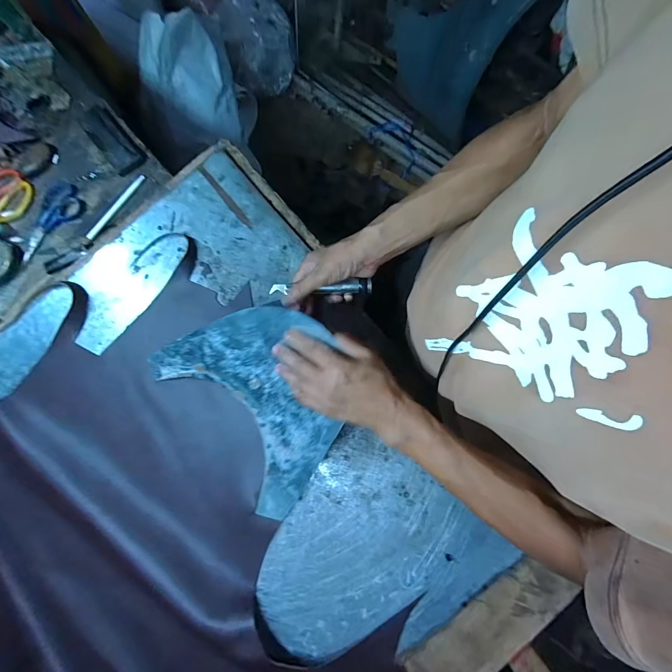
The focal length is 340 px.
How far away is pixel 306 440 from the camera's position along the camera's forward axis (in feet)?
1.517

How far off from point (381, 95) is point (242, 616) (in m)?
1.816

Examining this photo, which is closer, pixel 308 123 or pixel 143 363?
pixel 143 363

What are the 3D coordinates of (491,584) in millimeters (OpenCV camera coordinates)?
(211, 336, 464)

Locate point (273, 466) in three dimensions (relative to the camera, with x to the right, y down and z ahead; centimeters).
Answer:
(-8.8, 18.5, 48.7)

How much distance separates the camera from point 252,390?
0.469 meters

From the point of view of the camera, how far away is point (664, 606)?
0.207m

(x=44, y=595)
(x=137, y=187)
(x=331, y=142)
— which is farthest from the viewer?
(x=331, y=142)

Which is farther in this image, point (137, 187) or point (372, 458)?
point (137, 187)

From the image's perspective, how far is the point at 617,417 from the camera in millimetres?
197

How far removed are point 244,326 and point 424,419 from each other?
0.242m

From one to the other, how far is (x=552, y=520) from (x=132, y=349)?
587mm

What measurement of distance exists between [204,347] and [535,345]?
393 millimetres

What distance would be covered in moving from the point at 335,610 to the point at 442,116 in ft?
5.447

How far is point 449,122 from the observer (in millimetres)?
1420

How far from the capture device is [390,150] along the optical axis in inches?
59.91

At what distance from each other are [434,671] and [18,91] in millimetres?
1207

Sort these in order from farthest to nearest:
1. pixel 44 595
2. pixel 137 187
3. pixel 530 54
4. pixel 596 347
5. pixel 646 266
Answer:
1. pixel 530 54
2. pixel 137 187
3. pixel 44 595
4. pixel 596 347
5. pixel 646 266

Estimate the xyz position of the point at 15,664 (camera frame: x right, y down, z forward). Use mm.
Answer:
(-408, 417, 437)

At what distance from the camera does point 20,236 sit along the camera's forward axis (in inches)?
23.80

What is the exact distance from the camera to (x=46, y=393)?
1.757 feet

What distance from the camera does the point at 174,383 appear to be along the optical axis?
0.524 metres

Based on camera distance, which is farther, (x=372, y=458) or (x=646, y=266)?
(x=372, y=458)
